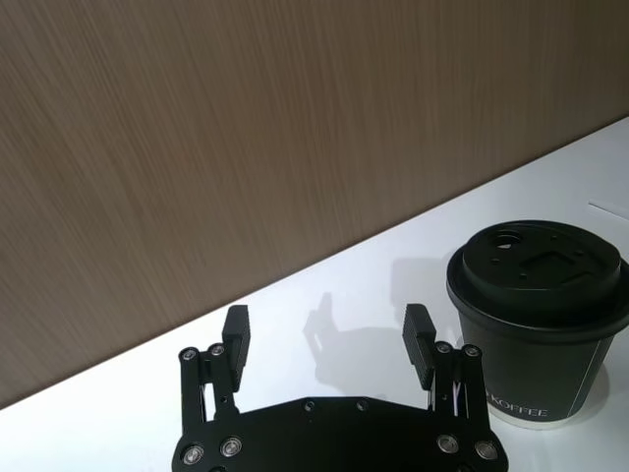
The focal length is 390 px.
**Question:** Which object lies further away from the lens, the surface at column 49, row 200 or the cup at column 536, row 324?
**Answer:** The surface at column 49, row 200.

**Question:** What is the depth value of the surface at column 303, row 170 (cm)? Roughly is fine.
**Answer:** ~39 cm.

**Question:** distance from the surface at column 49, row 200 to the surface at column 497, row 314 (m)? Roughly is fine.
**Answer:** ~0.32 m.

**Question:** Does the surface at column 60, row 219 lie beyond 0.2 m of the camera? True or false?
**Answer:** True.

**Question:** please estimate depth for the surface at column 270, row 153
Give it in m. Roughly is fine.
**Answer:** ~0.37 m.

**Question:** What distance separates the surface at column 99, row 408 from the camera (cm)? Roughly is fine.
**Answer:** ~32 cm.

